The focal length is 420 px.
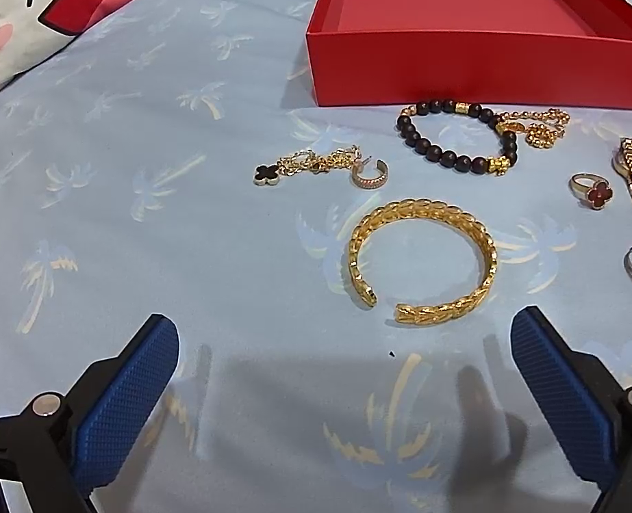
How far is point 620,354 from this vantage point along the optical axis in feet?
0.40

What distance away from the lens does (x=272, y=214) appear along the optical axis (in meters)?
0.19

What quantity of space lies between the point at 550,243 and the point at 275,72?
221mm

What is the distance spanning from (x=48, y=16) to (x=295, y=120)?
0.40m

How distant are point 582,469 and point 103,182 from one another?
258 millimetres

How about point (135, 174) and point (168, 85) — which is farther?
point (168, 85)

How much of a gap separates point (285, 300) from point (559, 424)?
0.11 m

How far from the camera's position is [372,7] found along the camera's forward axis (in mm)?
338

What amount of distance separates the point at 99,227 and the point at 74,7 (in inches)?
15.66

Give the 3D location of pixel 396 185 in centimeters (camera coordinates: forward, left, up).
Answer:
(19.4, -3.8, 3.3)

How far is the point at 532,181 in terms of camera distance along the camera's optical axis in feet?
0.60

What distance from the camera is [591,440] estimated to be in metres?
0.07

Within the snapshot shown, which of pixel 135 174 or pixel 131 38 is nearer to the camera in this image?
pixel 135 174

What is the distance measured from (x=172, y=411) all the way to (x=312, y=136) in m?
0.16

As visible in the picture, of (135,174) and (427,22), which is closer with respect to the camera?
(135,174)

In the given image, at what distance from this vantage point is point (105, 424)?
76 mm

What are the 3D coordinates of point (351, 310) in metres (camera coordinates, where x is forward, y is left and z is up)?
(0.156, -0.013, -0.020)

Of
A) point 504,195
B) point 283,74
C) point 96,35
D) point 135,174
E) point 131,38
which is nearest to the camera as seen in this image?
point 504,195

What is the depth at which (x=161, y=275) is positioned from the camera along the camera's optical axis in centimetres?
17.8

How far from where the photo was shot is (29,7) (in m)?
0.35

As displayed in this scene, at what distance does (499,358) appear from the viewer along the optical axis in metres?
0.13

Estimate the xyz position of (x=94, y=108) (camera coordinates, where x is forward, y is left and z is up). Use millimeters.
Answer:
(293, 182, 113)

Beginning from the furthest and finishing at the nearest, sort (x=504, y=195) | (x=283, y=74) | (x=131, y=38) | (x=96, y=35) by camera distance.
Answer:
(x=96, y=35), (x=131, y=38), (x=283, y=74), (x=504, y=195)
